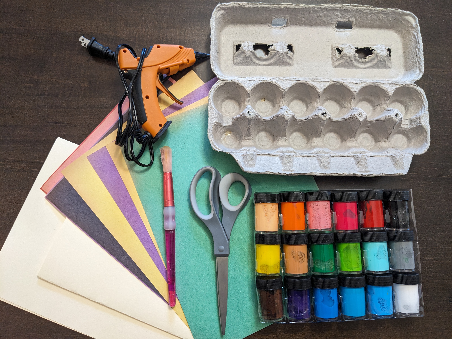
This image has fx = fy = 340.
Q1. how about the paintbrush, is it farther than 0.9 m from the camera
A1. no

Q2. how about the egg carton lid, is it farther than 0.3 m from the camera
A2. yes

Q3. how about the paint set, is it farther than 0.9 m from the camera
A3. no

Q4. how about the black power cord at 132,117, is it farther than 0.3 m from the camera
A4. yes

Q5. how about the scissors, is it farther than 0.3 m from the camera
A5. yes

Q6. how about the cardboard egg carton, is it farther than 0.2 m from the camera
A6. yes

Q7. please estimate depth for the surface at 8,271
A7. Looks like 0.44 m.

Q8. What's the distance from my viewpoint to the surface at 303,272?
A8. Maybe 0.42 m.

